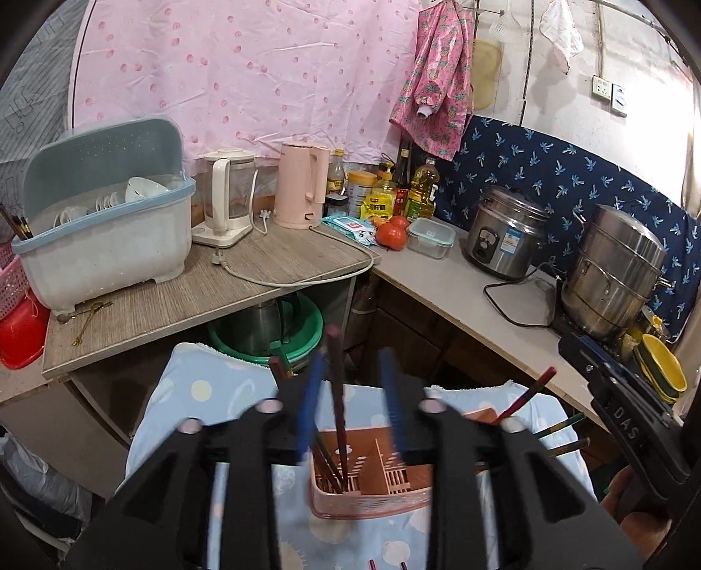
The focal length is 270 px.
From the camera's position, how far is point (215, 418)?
31.1 cm

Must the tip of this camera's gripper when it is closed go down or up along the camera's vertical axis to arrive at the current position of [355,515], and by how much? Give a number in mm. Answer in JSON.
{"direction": "down", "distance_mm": 232}

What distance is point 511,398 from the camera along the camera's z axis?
0.397m

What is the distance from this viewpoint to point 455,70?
0.755 metres

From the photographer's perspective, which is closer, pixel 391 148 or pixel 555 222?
pixel 555 222

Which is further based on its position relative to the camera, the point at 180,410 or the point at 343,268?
the point at 343,268

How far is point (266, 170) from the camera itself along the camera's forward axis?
0.764m

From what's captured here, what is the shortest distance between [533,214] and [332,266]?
2.026ft

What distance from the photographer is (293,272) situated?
0.571 metres

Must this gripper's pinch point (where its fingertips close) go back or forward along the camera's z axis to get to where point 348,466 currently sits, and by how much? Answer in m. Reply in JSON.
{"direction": "forward", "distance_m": 0.128}

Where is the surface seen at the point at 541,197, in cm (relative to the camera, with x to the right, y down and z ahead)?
(73.0, -33.2, 80.3)

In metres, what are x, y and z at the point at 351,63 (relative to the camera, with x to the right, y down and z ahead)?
(0.003, -0.790, 0.723)

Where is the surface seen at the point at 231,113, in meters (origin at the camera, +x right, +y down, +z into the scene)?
(-0.325, -0.466, 0.574)

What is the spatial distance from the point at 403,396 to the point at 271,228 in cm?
73.5

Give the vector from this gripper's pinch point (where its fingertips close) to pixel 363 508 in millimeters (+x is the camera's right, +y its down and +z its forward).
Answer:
(13, 188, 70)

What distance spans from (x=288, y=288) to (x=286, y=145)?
1.357 feet

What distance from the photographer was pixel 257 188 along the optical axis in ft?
2.558

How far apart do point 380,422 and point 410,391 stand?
31.7cm

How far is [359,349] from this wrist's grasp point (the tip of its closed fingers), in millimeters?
970

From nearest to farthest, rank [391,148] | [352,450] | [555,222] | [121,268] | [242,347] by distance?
[352,450] < [121,268] < [242,347] < [555,222] < [391,148]

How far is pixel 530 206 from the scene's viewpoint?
65.3cm

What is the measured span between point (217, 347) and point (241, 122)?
0.625m

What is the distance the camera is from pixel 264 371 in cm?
39.7

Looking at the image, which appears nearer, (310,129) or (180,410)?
(180,410)

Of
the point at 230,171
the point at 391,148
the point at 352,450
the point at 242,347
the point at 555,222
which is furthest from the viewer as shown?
the point at 391,148

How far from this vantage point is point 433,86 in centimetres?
76.3

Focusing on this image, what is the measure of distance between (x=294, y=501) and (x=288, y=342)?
57.5cm
